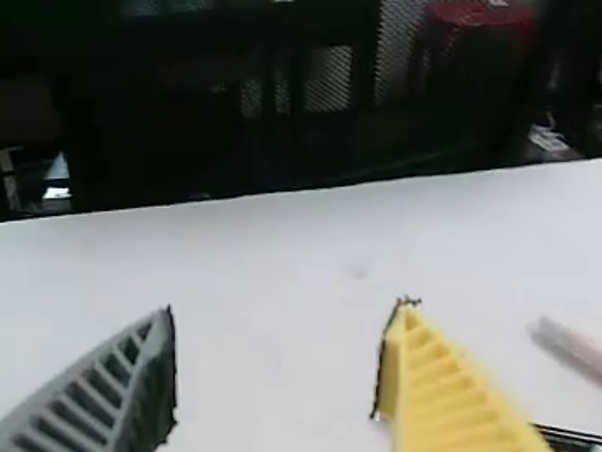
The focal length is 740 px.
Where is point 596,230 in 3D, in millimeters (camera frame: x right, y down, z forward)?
(179, 2, 476)

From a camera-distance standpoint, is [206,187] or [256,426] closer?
[256,426]

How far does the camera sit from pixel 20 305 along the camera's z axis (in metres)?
0.415

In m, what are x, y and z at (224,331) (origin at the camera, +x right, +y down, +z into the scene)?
(-0.040, 0.056, 0.390)

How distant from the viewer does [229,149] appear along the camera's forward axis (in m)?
0.613

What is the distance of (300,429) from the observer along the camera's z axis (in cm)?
32.6

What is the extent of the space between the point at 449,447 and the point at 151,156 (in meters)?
0.531

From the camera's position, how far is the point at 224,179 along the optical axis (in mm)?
629

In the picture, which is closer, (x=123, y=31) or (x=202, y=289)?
(x=202, y=289)

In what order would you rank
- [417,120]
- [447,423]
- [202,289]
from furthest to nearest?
[417,120] → [202,289] → [447,423]

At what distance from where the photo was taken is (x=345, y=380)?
0.355 meters

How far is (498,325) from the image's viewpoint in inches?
15.46

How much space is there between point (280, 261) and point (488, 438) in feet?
1.164

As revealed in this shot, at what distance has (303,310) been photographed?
405 millimetres

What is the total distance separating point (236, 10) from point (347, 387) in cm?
30.3

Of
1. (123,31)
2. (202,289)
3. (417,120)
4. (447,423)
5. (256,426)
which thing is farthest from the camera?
(417,120)

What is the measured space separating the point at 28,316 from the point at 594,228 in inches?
13.55

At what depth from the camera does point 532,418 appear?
1.093ft

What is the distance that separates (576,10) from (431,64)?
0.375 ft

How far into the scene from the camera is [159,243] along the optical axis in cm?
47.4

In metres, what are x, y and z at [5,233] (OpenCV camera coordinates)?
(-0.203, 0.005, 0.491)

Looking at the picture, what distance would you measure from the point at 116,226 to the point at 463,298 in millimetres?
232

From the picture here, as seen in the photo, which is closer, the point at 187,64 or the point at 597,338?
the point at 597,338
